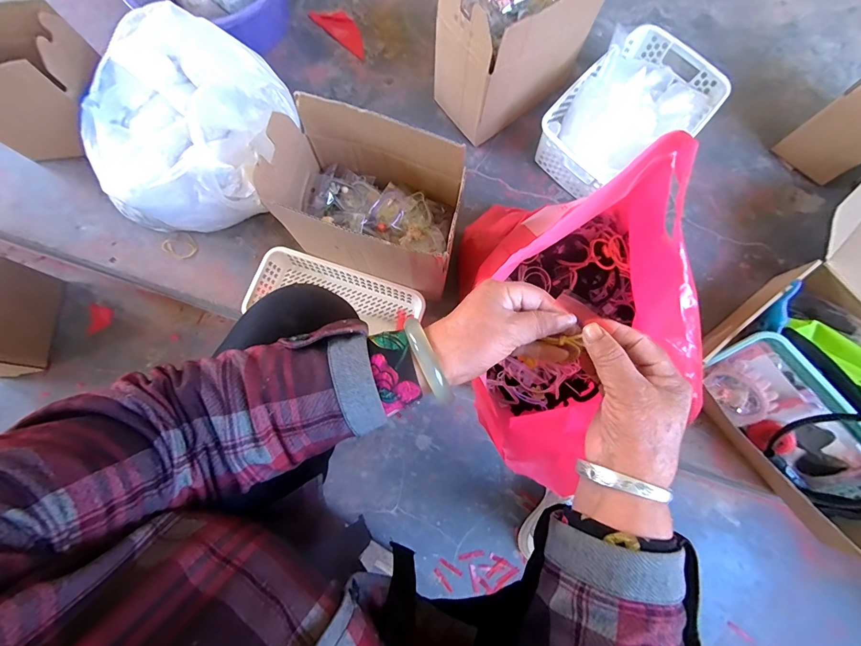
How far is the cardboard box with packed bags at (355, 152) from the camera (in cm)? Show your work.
Endpoints: (257, 159), (454, 234)
True size ≈ 29.0 cm
Size in the image = sqrt((454 - 257)^2 + (234 - 159)^2) = 211 px
Focal length ≈ 380 px
Depth = focal length * true size / size in the image = 380 * 29.0 / 211 = 52.2 cm
